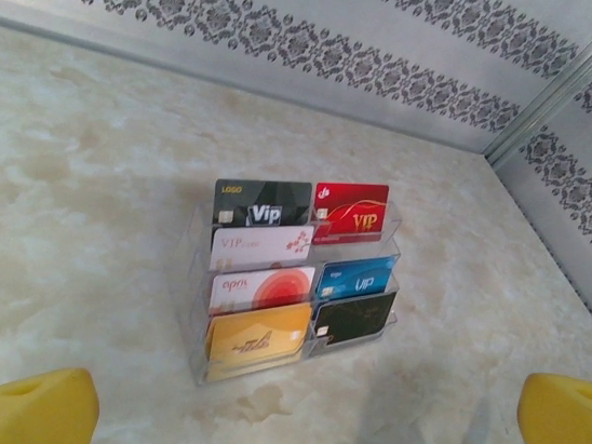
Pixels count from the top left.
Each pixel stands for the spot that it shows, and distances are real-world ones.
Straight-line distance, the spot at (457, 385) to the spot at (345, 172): 12.0 inches.
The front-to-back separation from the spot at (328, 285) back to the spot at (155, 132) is 4.2 inches.
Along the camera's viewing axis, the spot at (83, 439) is 3.5 inches out.
